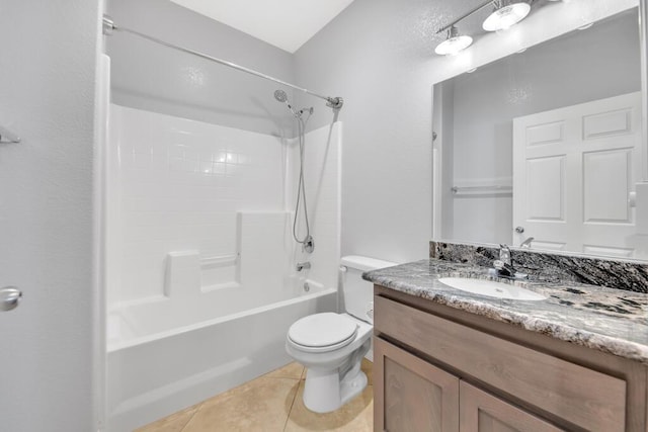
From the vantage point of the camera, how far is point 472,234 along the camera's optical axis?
136cm

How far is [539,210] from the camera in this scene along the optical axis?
1.13 meters

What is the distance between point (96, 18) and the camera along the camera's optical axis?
93 cm

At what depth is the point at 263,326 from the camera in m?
1.70

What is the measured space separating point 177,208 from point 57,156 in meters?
1.25

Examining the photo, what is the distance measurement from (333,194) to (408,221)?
737 millimetres

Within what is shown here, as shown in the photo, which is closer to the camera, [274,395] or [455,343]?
[455,343]

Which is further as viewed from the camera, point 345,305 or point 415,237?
point 345,305

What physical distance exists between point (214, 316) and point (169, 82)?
1917 millimetres

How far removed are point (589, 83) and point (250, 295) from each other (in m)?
2.49

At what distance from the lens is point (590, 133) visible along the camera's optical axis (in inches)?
39.3

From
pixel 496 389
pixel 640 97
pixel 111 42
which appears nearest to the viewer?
pixel 496 389

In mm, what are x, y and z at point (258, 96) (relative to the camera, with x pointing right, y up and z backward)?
(-624, 1142, -2488)

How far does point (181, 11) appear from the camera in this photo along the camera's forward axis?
2.08 meters

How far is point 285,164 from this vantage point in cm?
267

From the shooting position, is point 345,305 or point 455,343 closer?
point 455,343

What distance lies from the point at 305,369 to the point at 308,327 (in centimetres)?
51

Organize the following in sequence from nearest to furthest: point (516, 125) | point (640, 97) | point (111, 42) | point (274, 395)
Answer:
point (640, 97)
point (516, 125)
point (274, 395)
point (111, 42)

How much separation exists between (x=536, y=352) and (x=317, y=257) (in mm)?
1793

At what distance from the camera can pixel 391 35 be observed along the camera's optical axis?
1715 millimetres

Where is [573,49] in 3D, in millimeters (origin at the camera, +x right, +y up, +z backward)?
(1004, 672, -1047)

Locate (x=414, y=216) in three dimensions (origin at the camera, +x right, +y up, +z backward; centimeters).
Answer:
(56, 0, -160)

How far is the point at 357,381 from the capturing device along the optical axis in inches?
63.7
